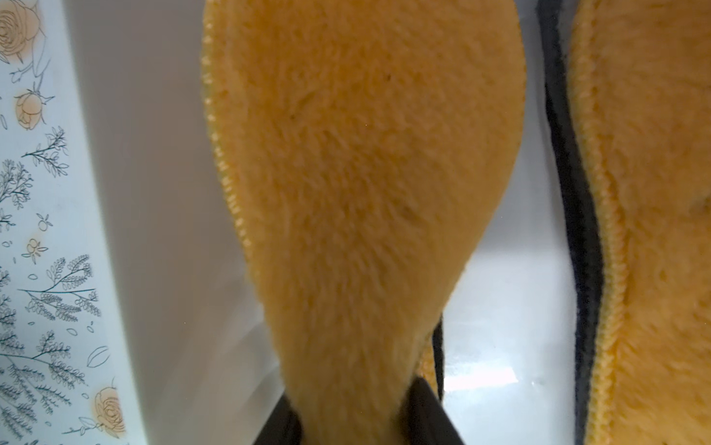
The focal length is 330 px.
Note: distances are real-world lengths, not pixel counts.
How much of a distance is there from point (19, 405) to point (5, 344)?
3.7cm

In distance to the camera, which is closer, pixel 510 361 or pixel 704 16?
pixel 704 16

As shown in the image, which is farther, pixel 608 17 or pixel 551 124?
pixel 551 124

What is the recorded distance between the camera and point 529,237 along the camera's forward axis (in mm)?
123

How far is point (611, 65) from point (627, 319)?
72 mm

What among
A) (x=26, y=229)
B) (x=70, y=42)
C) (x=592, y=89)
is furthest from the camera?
(x=26, y=229)

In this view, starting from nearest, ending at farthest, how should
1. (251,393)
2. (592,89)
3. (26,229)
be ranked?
(592,89), (251,393), (26,229)

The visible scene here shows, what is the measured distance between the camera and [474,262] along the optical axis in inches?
5.07

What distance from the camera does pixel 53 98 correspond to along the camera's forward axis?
0.17 meters

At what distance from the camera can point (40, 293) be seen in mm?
189

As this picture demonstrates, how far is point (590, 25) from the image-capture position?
94 mm

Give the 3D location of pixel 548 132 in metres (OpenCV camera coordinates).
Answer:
(0.068, -0.030, 0.115)

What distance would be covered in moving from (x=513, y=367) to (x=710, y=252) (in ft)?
0.24

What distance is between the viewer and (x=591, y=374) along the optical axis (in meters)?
0.11

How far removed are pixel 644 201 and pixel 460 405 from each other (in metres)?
0.10

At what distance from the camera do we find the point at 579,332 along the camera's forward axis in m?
0.12

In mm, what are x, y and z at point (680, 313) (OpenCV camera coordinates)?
(96, 25, 98)

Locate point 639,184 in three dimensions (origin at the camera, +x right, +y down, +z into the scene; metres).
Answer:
(0.084, -0.010, 0.096)

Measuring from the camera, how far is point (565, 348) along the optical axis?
5.05 inches

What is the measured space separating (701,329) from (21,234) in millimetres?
306

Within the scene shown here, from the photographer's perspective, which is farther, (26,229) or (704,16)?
(26,229)

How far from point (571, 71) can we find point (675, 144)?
0.03 m

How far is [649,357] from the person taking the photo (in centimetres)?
10.2
